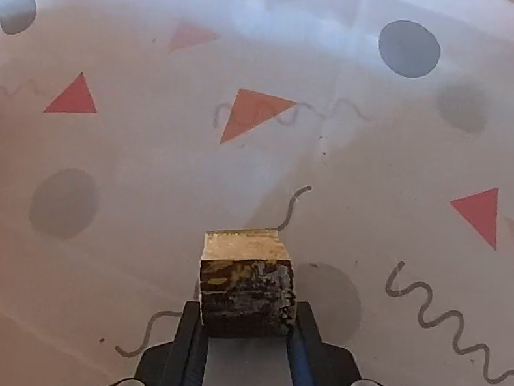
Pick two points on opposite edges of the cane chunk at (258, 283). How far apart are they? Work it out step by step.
True size ≈ 2.6 cm
Edge pixels: (198, 285), (293, 282)
Size in pixels = √((293 - 198)² + (285 - 282)²) = 95 px
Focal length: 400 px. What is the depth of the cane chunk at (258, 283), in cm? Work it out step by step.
Depth = focal length · true size / size in pixels = 400 · 2.6 / 95 = 10.9 cm
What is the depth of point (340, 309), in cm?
13.0
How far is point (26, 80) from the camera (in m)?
0.18
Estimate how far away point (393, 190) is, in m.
0.15
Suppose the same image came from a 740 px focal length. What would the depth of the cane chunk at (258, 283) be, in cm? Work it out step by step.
Depth = focal length · true size / size in pixels = 740 · 2.6 / 95 = 20.3 cm
